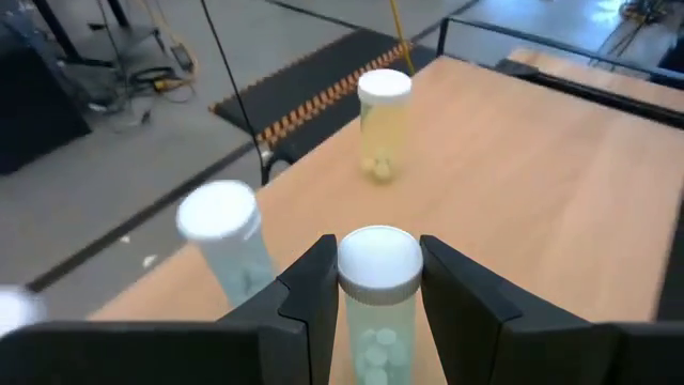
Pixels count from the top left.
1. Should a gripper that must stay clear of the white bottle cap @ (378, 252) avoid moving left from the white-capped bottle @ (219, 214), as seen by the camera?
No.
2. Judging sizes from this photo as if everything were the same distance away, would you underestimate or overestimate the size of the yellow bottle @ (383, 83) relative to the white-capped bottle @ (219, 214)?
Underestimate.
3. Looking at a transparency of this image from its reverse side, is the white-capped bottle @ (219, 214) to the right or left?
Right.
